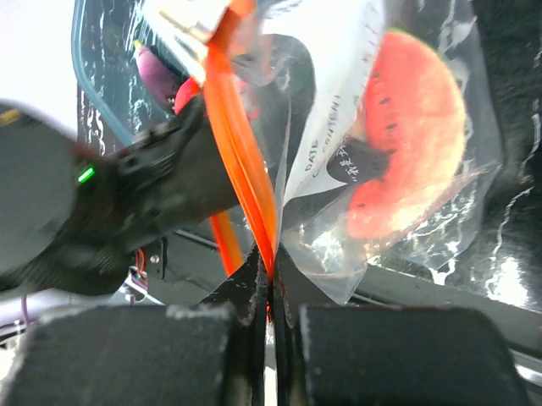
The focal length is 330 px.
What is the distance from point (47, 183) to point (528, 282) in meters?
0.30

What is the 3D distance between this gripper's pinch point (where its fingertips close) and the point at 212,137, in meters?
0.07

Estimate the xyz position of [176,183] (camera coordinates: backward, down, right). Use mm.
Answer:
(-175, -12, -52)

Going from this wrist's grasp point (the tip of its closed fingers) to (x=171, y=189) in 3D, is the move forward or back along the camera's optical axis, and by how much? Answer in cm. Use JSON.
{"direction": "forward", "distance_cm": 2.6}

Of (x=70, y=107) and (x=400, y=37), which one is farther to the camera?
(x=70, y=107)

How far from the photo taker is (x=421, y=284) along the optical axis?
286 millimetres

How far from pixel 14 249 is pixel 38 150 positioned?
0.03 metres

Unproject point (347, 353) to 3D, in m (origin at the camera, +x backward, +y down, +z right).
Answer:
(-0.031, 0.014, 0.007)

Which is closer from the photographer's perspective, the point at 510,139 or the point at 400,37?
the point at 510,139

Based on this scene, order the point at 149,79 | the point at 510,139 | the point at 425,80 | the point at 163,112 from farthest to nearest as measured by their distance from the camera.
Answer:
the point at 163,112 > the point at 149,79 > the point at 425,80 > the point at 510,139

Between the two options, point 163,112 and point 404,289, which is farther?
point 163,112

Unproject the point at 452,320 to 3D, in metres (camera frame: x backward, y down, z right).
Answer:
(-0.033, 0.012, 0.018)

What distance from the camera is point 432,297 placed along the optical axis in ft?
0.93

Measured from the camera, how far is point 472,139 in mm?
252

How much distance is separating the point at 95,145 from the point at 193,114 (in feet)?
1.86

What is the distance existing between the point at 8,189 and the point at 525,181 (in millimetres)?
293

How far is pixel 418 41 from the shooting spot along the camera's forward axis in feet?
0.88

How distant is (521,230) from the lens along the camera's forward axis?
0.24 m

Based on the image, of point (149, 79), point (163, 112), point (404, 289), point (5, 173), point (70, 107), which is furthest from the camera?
point (70, 107)

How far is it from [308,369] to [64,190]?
105 mm

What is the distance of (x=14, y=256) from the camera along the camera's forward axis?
10.0 cm

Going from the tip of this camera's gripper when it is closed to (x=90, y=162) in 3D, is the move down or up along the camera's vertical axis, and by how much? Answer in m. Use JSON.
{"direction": "up", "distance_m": 0.036}

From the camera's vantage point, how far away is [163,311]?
34 millimetres

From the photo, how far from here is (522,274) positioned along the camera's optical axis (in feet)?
0.79

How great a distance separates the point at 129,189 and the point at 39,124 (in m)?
0.07

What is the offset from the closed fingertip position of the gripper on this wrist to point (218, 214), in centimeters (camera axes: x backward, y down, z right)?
(-5.2, -1.5, -3.2)

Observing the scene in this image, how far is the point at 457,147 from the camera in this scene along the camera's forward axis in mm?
258
